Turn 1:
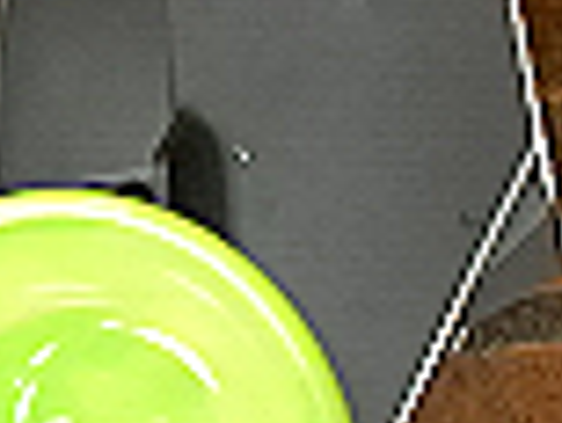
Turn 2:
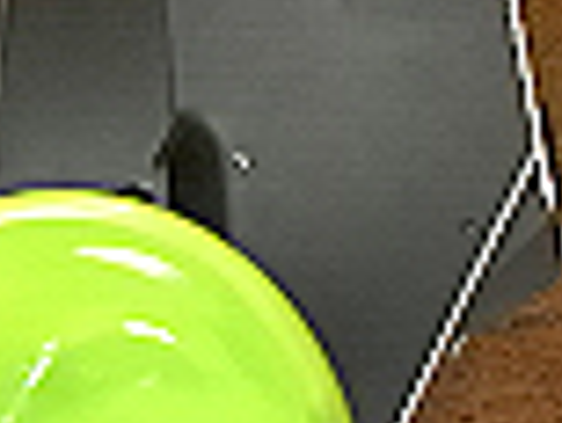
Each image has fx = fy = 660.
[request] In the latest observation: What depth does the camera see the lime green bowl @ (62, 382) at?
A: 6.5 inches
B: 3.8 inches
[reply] A
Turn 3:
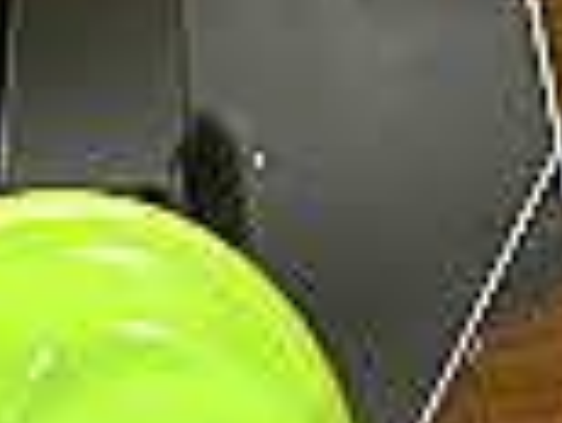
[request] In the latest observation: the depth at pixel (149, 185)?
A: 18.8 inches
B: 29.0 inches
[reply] A
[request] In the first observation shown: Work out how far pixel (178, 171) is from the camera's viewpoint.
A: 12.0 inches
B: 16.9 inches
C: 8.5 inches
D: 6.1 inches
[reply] B
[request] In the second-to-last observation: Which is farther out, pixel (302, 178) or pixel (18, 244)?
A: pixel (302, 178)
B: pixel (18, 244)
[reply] A
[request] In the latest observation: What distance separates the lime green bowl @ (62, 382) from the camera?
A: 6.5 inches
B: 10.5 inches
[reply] A
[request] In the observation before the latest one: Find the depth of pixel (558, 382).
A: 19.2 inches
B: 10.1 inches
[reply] A
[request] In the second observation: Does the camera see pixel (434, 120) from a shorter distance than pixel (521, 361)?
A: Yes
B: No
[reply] A
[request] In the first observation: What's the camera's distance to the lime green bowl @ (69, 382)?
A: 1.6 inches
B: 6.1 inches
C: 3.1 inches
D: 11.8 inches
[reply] B
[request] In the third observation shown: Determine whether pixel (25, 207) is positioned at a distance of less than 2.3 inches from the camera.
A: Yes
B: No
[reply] B
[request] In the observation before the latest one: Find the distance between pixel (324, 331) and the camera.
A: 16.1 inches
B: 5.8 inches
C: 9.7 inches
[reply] A
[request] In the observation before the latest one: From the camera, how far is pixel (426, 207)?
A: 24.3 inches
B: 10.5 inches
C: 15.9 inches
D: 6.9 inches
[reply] C
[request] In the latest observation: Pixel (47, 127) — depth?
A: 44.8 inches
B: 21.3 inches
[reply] B
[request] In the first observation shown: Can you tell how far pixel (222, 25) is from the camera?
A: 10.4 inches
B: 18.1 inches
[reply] B
